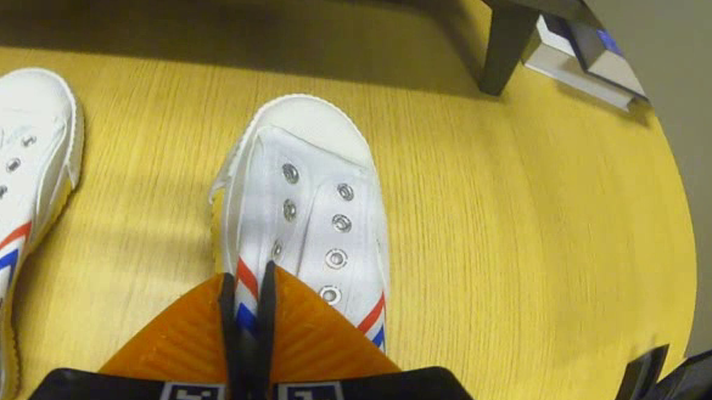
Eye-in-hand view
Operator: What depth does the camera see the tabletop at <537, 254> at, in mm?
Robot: approx. 254 mm
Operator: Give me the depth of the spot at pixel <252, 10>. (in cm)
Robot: approx. 25 cm
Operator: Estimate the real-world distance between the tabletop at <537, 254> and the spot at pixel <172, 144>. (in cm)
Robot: approx. 25 cm
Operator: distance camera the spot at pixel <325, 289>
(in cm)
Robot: approx. 15 cm
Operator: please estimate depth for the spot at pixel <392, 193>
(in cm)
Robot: approx. 23 cm
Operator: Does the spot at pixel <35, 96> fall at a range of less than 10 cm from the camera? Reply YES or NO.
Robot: NO
